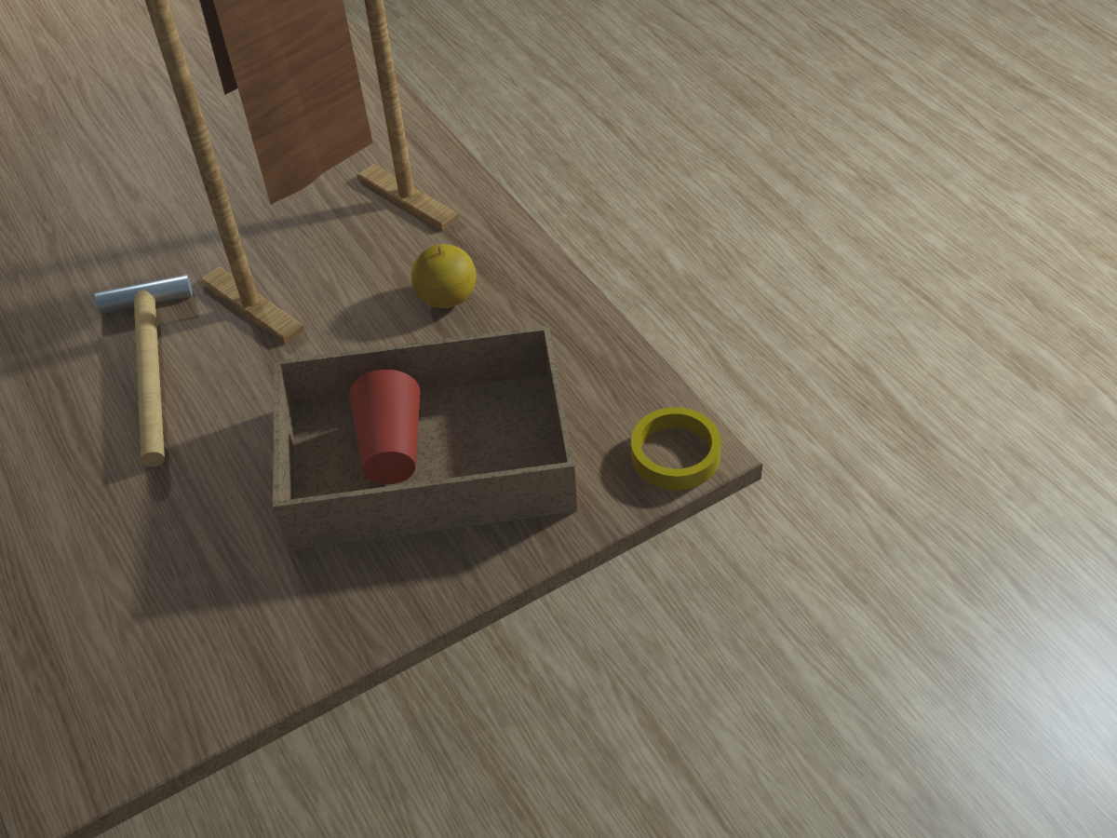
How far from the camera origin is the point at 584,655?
198.8 cm

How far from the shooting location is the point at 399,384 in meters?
1.38

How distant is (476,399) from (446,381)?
40 millimetres

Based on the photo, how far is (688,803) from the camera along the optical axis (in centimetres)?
182.6

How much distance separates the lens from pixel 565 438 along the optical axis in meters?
1.32

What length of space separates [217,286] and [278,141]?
0.745 feet

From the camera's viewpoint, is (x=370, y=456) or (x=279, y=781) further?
(x=279, y=781)

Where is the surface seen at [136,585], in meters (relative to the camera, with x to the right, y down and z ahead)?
(-0.427, 0.168, 1.317)

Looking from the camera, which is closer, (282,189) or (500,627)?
(282,189)

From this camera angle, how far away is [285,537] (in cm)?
131.9

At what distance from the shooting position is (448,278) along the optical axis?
4.943 feet

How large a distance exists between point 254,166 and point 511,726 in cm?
87.8

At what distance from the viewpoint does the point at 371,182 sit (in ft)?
5.58

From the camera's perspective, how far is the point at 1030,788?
5.961 ft

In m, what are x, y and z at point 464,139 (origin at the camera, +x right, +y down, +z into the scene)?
(-0.206, -0.610, 2.840)

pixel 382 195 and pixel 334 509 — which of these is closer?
pixel 334 509

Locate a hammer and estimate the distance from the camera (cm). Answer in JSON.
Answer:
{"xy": [146, 352], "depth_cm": 149.7}

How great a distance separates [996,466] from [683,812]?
2.687ft
